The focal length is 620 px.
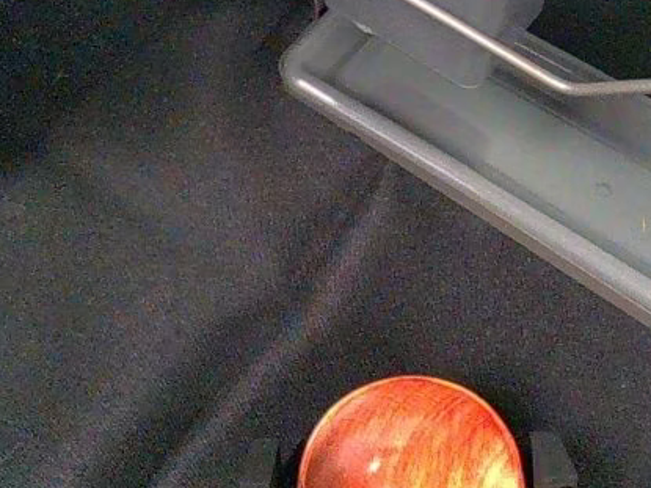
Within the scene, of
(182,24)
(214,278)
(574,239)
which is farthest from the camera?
(182,24)

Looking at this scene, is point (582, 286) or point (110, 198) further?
point (110, 198)

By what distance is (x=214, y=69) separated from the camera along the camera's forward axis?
24.0 cm

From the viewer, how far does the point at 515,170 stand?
21.0 centimetres

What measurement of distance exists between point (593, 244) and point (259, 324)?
115mm

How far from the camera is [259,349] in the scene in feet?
0.673

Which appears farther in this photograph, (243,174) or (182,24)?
(182,24)

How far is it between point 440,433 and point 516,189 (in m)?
0.089

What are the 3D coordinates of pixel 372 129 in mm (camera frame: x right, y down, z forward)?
(16, -40, 213)

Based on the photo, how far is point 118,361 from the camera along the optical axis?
0.673 feet

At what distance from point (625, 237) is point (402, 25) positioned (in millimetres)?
102

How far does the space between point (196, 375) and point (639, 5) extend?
0.223 metres

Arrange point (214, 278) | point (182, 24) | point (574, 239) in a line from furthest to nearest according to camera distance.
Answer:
point (182, 24) → point (214, 278) → point (574, 239)

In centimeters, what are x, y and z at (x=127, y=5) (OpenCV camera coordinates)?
(-8.0, -9.7, 25.2)

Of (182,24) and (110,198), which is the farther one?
(182,24)

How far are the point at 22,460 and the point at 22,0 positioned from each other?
6.97 inches

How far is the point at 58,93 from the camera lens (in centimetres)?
23.8

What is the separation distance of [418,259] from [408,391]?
57 millimetres

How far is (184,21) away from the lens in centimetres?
24.8

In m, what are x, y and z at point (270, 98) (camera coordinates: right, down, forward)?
(-0.021, -0.055, 0.235)

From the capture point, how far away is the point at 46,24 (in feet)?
0.817

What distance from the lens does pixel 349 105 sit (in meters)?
0.215

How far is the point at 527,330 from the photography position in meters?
0.200
